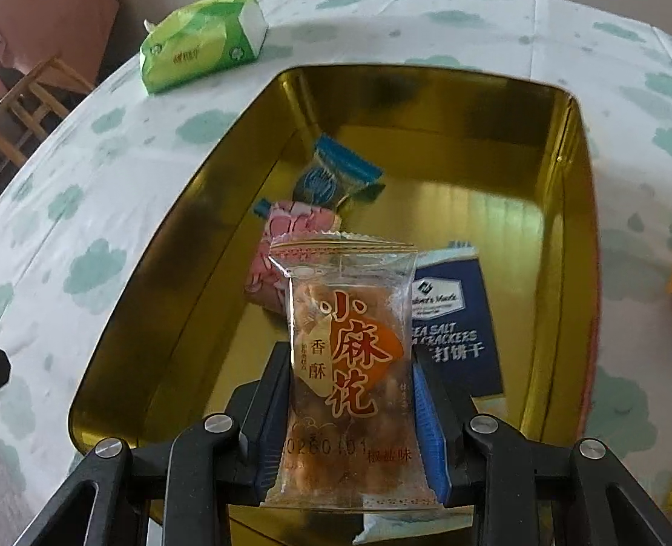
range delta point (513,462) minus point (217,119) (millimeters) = -222
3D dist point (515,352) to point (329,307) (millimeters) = 86
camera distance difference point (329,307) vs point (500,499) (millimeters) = 67
